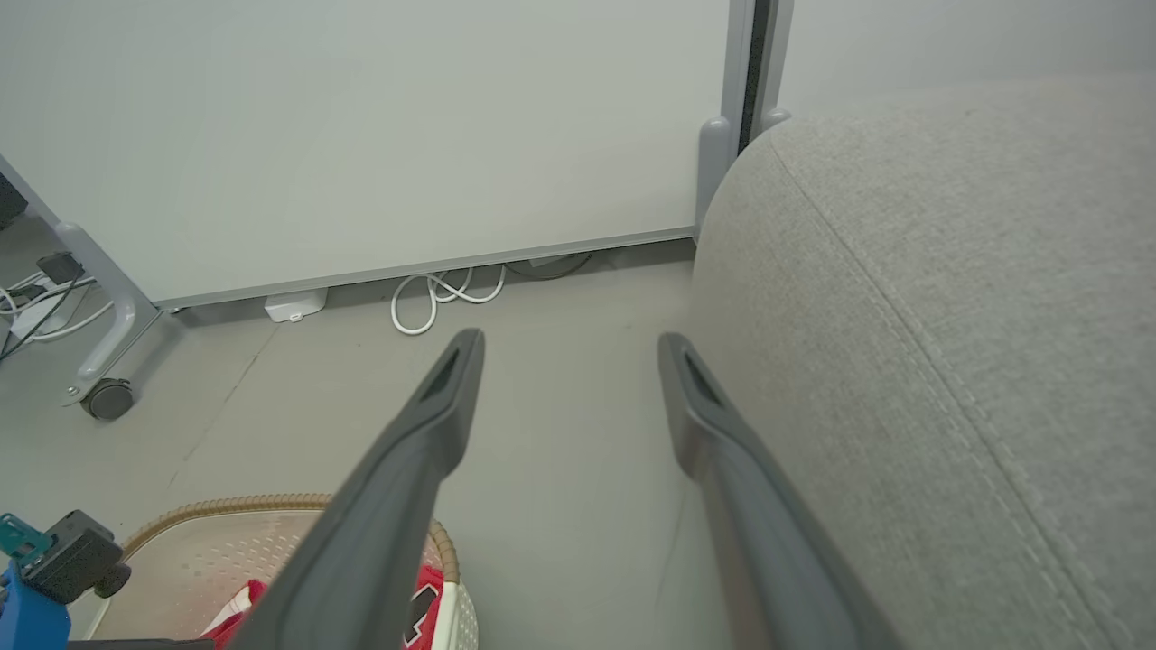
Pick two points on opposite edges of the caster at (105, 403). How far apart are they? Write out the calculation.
Real size ≈ 6.4 cm
Edges: (93, 416), (127, 382)
Size in pixels = √((127 - 93)² + (416 - 382)²) = 48 px
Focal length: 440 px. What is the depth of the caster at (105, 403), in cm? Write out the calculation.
Distance = focal length · real size / size in pixels = 440 · 6.4 / 48 = 58.7 cm
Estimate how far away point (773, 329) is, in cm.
23.1
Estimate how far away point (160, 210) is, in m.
0.606
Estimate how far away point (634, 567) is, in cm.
41.7
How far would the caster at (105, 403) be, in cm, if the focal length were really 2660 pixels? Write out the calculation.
Distance = focal length · real size / size in pixels = 2660 · 6.4 / 48 = 354.7 cm
